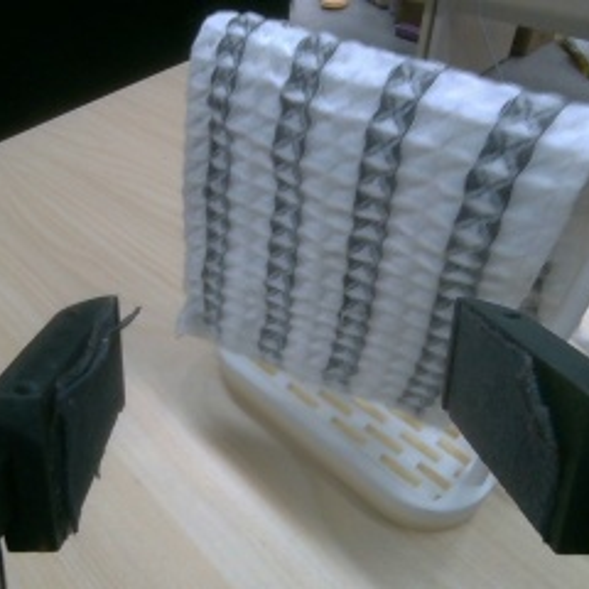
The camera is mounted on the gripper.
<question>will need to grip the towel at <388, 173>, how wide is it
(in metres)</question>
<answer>To fit around the towel at <388, 173>, the fingers should spread 0.138 meters.</answer>
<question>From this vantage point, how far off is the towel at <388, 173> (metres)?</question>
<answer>Relative to the camera, the towel at <388, 173> sits at a depth of 0.163 meters.</answer>
